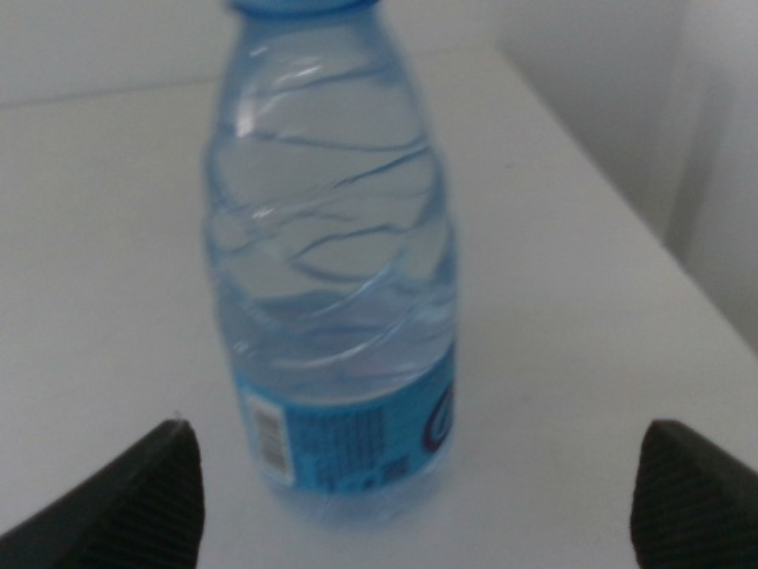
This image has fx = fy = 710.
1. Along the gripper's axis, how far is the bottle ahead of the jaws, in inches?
1.8 inches
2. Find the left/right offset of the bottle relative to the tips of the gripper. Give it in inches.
left 0.6 inches
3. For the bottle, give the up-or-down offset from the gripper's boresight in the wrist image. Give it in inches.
up 0.4 inches
